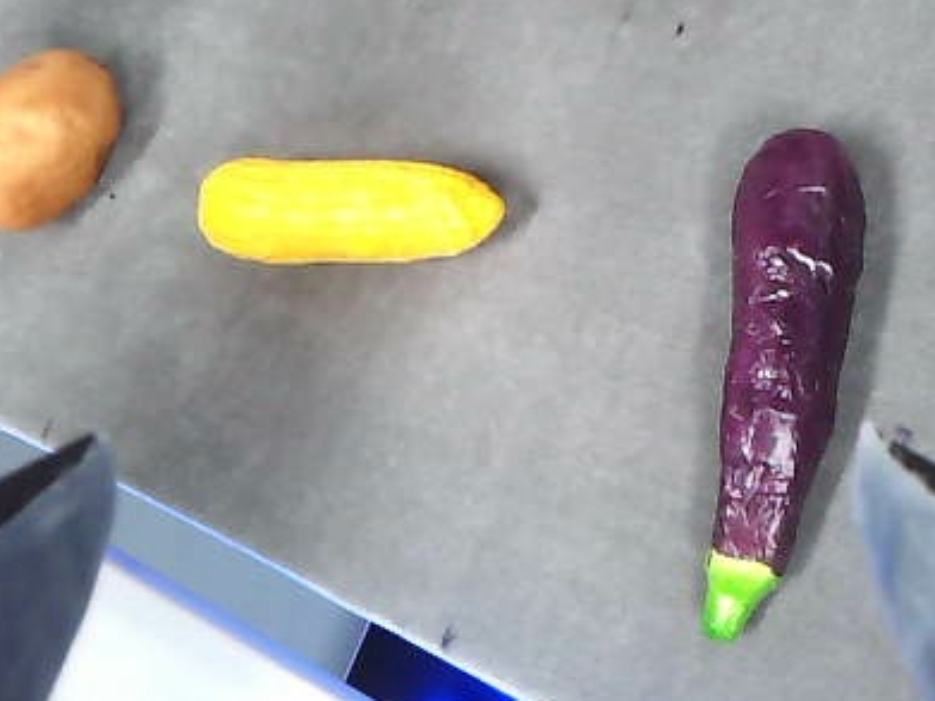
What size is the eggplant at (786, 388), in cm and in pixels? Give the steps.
Physical span ≈ 15.2 cm
Edge pixels: (771, 595), (805, 130)
Apparent span = √((805 - 771)² + (595 - 130)²) = 466 px
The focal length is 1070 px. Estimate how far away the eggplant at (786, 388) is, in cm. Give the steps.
Depth = focal length × physical span / apparent span = 1070 × 15.2 / 466 = 34.9 cm
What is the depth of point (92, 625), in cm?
45.1
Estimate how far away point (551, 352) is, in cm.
41.0
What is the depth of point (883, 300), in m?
0.37
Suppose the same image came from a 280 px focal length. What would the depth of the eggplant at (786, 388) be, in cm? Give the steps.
Depth = focal length × physical span / apparent span = 280 × 15.2 / 466 = 9.1 cm
